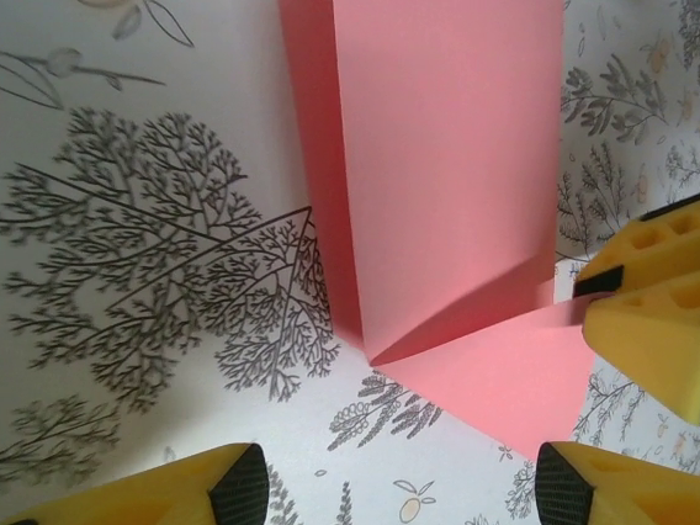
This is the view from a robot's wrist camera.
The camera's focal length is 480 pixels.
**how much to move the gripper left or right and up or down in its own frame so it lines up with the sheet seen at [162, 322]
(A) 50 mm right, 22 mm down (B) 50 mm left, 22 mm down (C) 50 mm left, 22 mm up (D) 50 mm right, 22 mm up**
C

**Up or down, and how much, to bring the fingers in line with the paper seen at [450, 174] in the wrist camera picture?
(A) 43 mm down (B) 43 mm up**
B

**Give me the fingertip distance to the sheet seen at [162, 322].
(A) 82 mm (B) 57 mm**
B

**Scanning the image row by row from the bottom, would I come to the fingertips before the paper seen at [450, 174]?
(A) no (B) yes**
B

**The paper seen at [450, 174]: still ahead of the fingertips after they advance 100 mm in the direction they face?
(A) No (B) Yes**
A

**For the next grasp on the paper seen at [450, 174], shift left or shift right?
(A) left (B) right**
B

